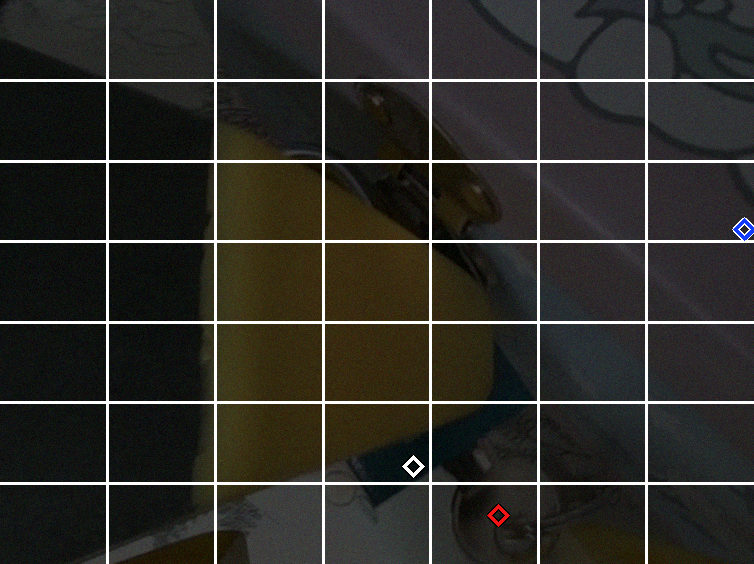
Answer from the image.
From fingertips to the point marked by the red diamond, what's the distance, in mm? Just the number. 57
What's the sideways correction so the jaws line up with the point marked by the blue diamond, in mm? right by 29
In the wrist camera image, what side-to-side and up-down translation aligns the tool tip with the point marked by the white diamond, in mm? right by 1 and up by 17
